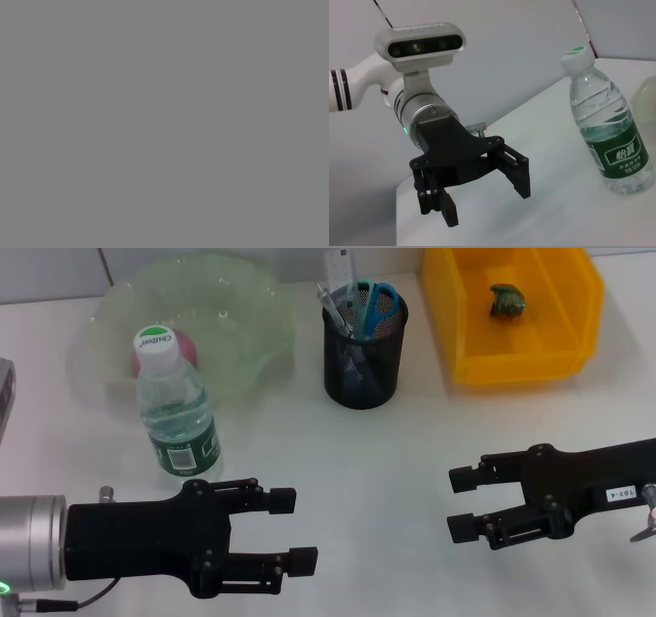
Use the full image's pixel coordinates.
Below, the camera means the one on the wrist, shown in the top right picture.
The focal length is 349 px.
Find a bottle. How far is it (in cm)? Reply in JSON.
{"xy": [609, 132], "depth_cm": 37.6}
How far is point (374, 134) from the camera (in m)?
0.80
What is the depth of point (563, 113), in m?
0.71
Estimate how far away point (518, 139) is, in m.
0.71
